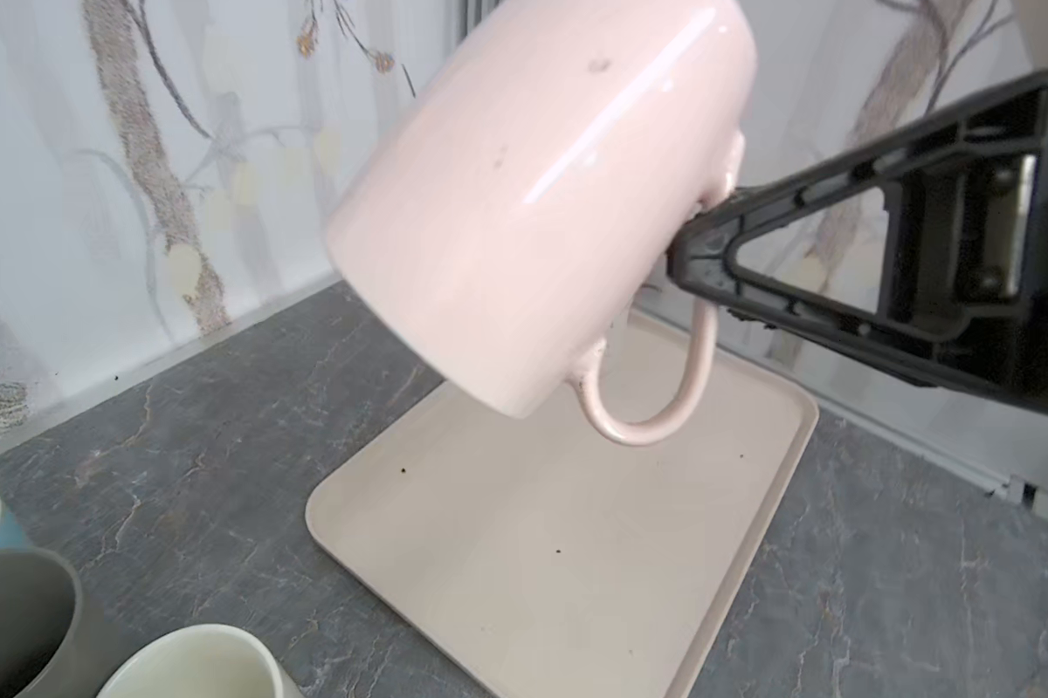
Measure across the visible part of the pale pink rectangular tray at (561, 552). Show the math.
True size ≈ 27.4 cm
Opposite edges: (388, 429), (732, 599)
Apparent size = √((732 - 388)² + (599 - 429)²) = 384 px
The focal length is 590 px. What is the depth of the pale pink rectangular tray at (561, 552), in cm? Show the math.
Depth = focal length × true size / apparent size = 590 × 27.4 / 384 = 42.1 cm
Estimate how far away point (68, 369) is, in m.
0.508
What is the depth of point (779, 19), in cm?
50.0
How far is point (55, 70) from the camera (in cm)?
41.9
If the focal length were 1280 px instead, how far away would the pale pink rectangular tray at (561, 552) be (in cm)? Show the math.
Depth = focal length × true size / apparent size = 1280 × 27.4 / 384 = 91.3 cm
